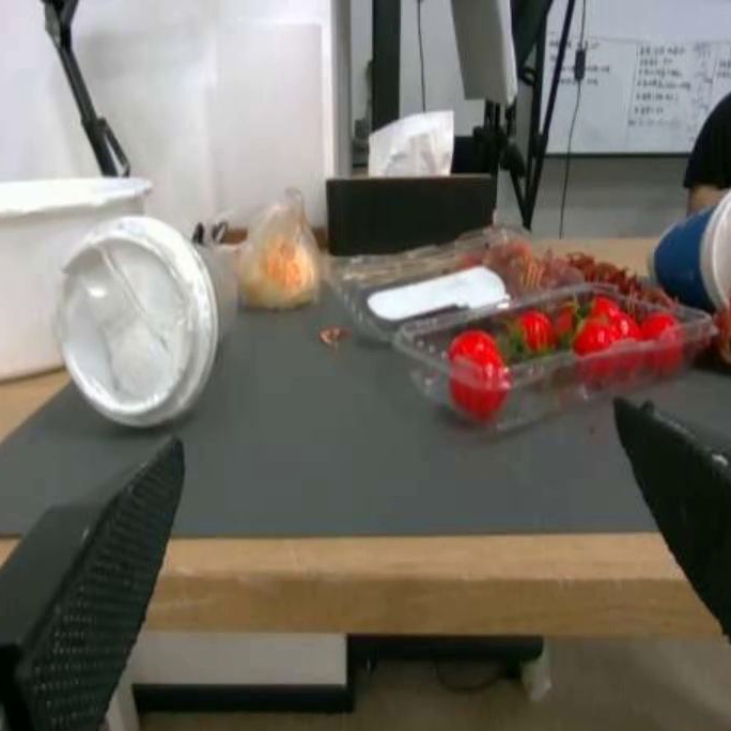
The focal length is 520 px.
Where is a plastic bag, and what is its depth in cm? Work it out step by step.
Location: (279, 254)
Opposite edges: (240, 250), (319, 250)
Apparent size = 319 - 240 = 79 px
Physical size ≈ 7.5 cm
Depth = focal length · physical size / apparent size = 520 · 7.5 / 79 = 49.4 cm
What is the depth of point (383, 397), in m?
0.33
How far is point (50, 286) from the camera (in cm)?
36.4
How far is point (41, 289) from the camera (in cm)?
36.1
